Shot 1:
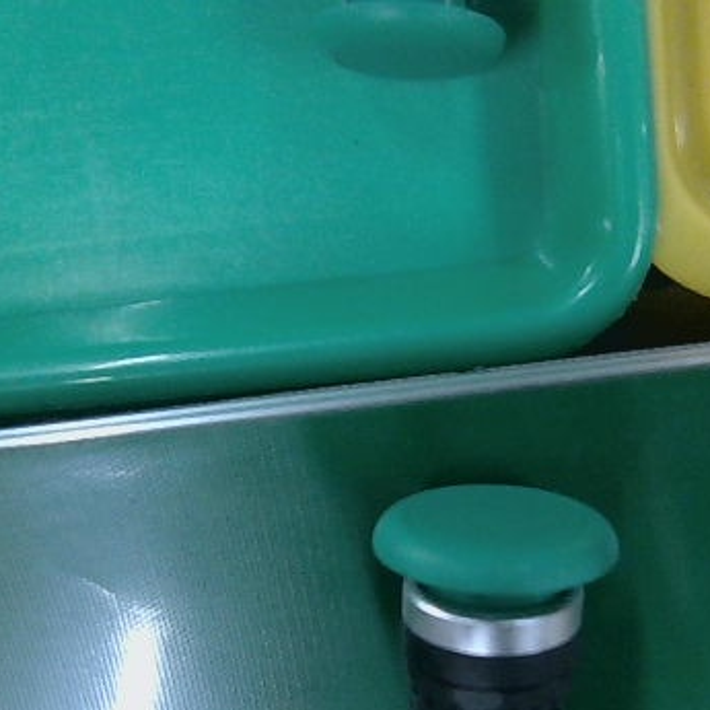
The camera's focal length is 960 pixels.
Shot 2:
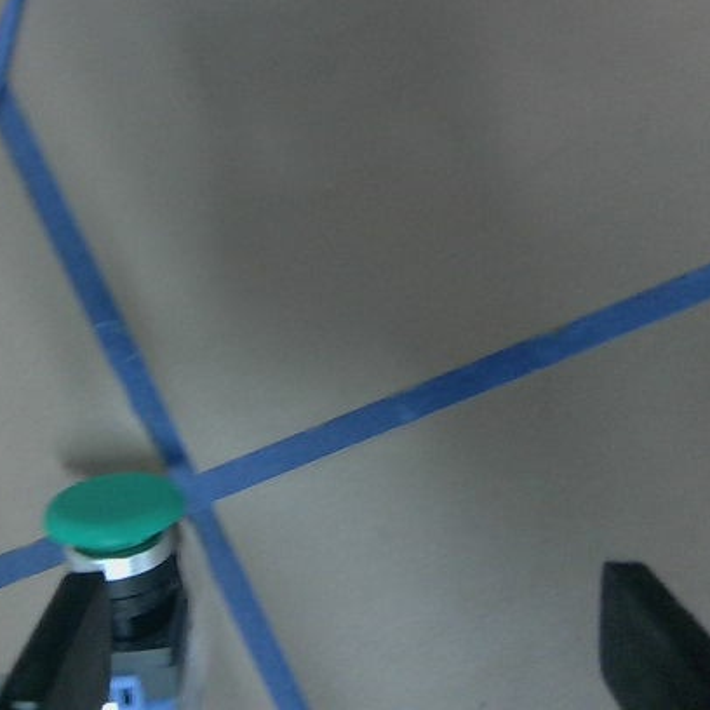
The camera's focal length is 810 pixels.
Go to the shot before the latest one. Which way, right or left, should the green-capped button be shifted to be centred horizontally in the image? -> left
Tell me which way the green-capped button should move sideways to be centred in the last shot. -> right
